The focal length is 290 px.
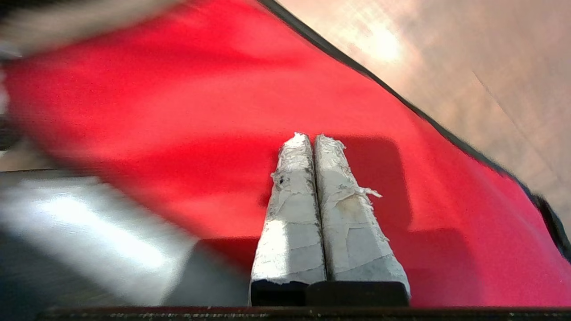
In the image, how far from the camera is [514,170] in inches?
8.23
